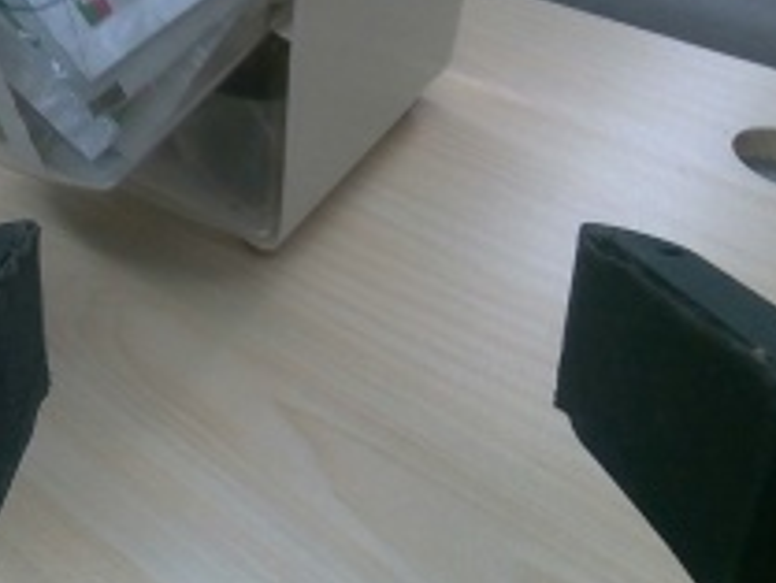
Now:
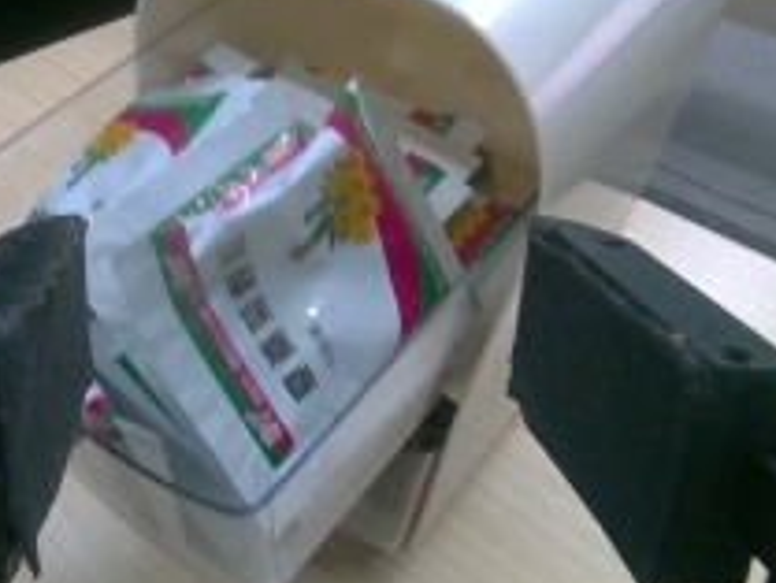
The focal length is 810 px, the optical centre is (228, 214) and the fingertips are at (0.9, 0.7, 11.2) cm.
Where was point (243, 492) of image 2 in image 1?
[59, 41]
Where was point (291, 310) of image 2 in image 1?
out of view
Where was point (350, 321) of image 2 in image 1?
out of view
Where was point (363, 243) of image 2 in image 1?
out of view
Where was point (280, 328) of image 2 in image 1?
out of view
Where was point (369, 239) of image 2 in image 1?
out of view
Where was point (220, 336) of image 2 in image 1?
out of view
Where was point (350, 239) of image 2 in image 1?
out of view
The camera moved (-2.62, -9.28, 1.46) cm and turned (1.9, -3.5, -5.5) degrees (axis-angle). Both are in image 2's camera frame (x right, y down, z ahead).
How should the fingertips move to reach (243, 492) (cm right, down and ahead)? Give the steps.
Same point in image 1: (59, 41)
Lens distortion: small
Corrected for the turn = (59, 41) rotated by (-1.9, 3.5, 5.5) degrees = (127, 58)
Shift in y = 58 - 492 = -434 px
Pixels from centre = 58 - 214 = -156 px
Depth = (focal length · move down - pixels from centre · move ahead) / shift = (810 · (-9.28) - (-156) · 1.46) / (-434) = (-7516.8 - (-227.76)) / (-434) = -7289.04 / (-434) = 16.8 cm
Right of the camera = (x - centre x) · depth / focal length = (243 - 228) · 16.8 / 810 = 0.3 cm
Down from the camera = (y - centre y) · depth / focal length = (492 - 214) · 16.8 / 810 = 5.8 cm
Offset = (right, down, depth) - fingertips = (0.3, 5.8, 16.8) - (0.9, 0.7, 11.2) = (-0.6, 5.1, 5.6) cm
If I closed now, would that point be between the fingertips? no
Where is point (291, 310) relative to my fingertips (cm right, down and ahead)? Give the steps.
Same point in image 1: out of view, so can't triangulate
Depth by eye ≈ 17.7 cm
Right of the camera = (x - centre x) · depth / focal length = (291 - 228) · 17.7 / 810 = 1.4 cm
Down from the camera = (y - centre y) · depth / focal length = (310 - 214) · 17.7 / 810 = 2.1 cm
Offset = (right, down, depth) - fingertips = (1.4, 2.1, 17.7) - (0.9, 0.7, 11.2) = (0.5, 1.4, 6.5) cm
If I closed now, would that point be between the fingertips? no
